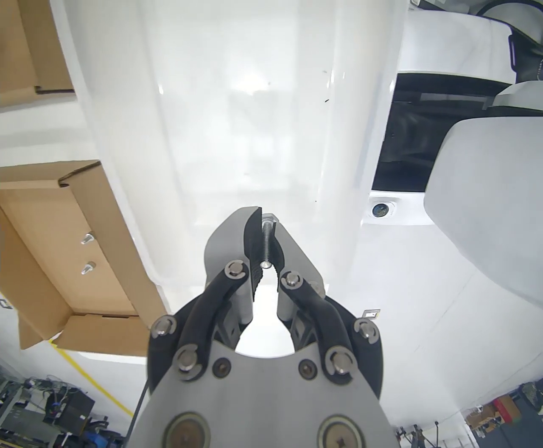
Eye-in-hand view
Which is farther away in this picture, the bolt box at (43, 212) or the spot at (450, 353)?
spot at (450, 353)
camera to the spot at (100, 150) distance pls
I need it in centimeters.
22.7
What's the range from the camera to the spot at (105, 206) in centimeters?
22.8
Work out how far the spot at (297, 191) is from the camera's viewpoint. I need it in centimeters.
25.1
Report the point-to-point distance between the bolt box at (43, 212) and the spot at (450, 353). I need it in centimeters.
286.3
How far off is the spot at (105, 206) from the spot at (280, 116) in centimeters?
22.1
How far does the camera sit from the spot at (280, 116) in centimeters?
20.8
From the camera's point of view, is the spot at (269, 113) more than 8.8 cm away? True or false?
True.
